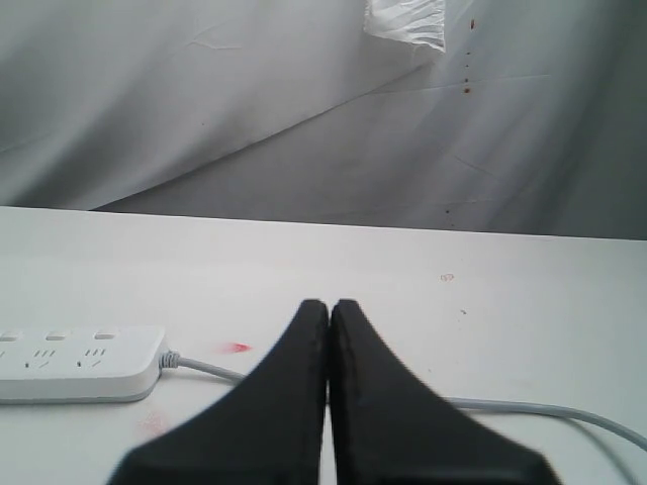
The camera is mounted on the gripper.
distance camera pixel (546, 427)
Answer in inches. roughly 15.3 inches
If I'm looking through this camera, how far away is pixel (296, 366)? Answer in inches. roughly 3.3 inches
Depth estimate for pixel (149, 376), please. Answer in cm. roughly 40.9 centimeters
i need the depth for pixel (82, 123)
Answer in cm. roughly 104.0 centimeters
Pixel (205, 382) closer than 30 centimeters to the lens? no
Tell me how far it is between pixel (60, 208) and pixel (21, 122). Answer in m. roughly 0.199 meters
